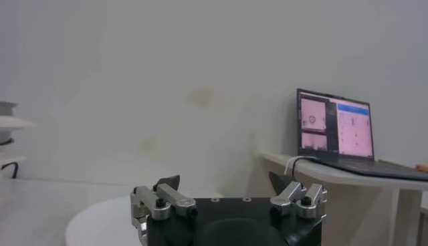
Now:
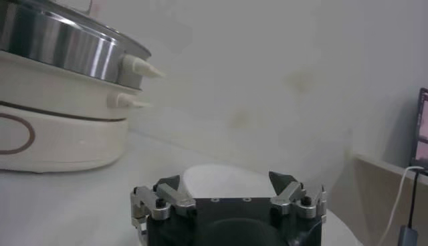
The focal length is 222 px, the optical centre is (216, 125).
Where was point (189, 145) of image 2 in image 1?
[101, 180]
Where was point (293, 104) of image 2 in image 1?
[197, 120]
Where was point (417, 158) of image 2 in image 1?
[303, 147]
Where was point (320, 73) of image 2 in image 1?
[215, 88]
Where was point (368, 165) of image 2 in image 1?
[269, 161]
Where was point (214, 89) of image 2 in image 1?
[116, 119]
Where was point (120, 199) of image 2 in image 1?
out of view
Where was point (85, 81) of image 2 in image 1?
out of view
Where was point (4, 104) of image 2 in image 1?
out of view
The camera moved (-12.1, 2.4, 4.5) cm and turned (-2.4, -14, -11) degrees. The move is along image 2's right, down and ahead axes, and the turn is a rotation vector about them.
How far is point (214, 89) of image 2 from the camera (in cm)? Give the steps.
Same point in image 1: (116, 119)
Lens distortion: small
With the camera's turn undone = (116, 119) rotated by (2.4, 14, 11) degrees = (179, 98)
Shift in x = 179 - 214 = -35 px
Pixels from centre = 179 - 216 = -37 px
Depth = (focal length · move right - pixels from centre · move ahead) / shift = (222 · (-12.1) - (-37) · 4.5) / (-35) = (-2686.2 - (-166.5)) / (-35) = -2519.7 / (-35) = 72.0 cm
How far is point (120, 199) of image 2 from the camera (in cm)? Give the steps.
Same point in image 1: out of view, so can't triangulate
Estimated depth ≈ 31.1 cm
